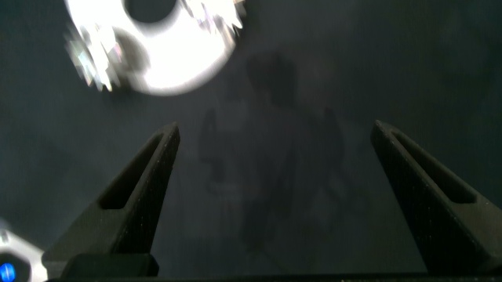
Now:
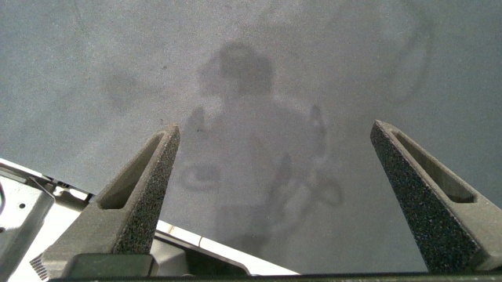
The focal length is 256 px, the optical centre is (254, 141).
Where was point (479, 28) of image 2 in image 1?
out of view
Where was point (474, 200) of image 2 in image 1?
on the gripper
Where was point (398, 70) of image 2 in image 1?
out of view
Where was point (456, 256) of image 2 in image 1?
on the gripper
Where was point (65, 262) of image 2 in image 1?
on the gripper
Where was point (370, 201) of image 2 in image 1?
out of view
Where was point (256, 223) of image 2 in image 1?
out of view
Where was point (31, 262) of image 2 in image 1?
out of view
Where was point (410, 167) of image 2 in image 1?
on the gripper
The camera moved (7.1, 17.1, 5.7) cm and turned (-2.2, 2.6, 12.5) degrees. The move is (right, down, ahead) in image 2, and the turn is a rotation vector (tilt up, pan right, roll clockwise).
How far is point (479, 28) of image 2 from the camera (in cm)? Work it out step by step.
Same point in image 1: out of view, so can't triangulate
Depth by eye ≈ 21.4 cm
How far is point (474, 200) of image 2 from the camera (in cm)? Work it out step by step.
Same point in image 1: it moves with the camera, so can't triangulate
Depth by eye ≈ 7.9 cm
